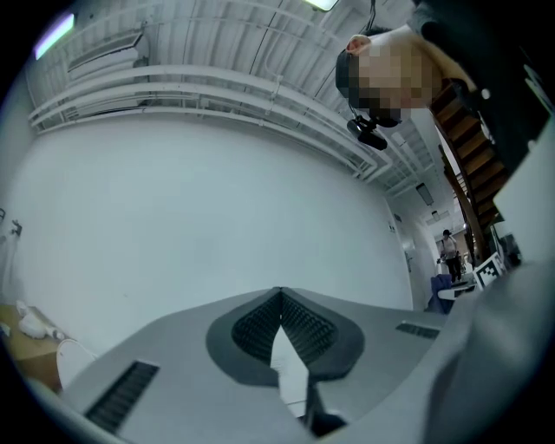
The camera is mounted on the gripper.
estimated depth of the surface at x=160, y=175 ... 25 in
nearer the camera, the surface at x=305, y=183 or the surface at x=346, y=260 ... The surface at x=346, y=260
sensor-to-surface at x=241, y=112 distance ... 40 in
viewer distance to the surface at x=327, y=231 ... 37 in
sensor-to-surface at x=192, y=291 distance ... 19 in
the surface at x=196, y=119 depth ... 37 in
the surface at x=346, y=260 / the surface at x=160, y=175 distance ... 55 in
